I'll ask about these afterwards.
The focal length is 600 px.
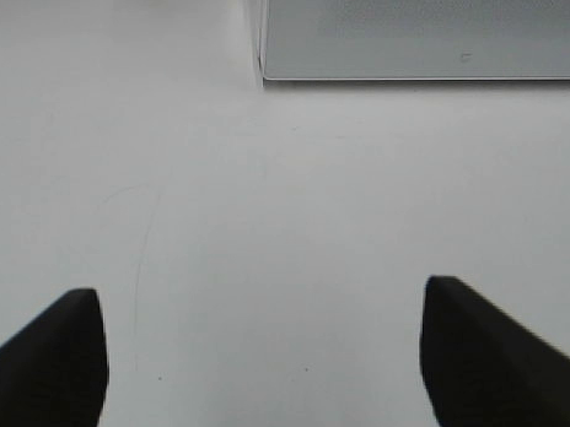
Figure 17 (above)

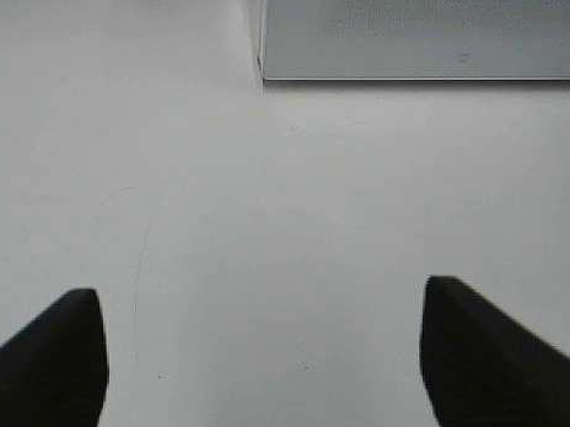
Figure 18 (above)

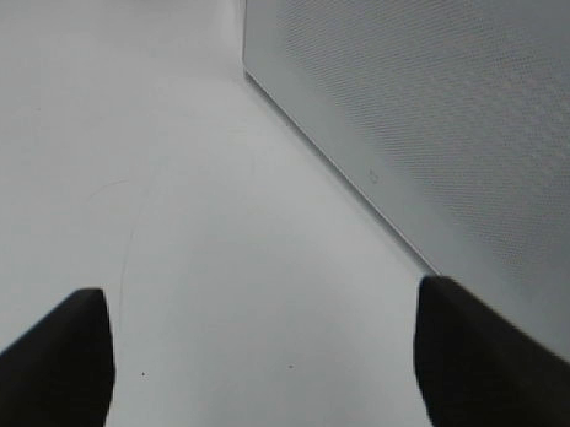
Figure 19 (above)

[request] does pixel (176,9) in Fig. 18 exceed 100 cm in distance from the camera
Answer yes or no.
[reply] No
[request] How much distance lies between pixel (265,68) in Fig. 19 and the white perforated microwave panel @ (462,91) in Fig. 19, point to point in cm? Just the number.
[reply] 23.3
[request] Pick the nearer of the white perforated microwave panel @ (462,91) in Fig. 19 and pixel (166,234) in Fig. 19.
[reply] white perforated microwave panel @ (462,91) in Fig. 19
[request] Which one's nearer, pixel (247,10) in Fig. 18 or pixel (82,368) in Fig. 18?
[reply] pixel (82,368) in Fig. 18
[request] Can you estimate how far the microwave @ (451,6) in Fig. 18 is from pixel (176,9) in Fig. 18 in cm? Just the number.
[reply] 29.3
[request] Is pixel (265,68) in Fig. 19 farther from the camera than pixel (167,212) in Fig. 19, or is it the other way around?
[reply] pixel (265,68) in Fig. 19
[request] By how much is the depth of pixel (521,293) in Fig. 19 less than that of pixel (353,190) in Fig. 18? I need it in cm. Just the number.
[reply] 13.2
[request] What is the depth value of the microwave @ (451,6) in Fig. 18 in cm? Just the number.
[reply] 50.9
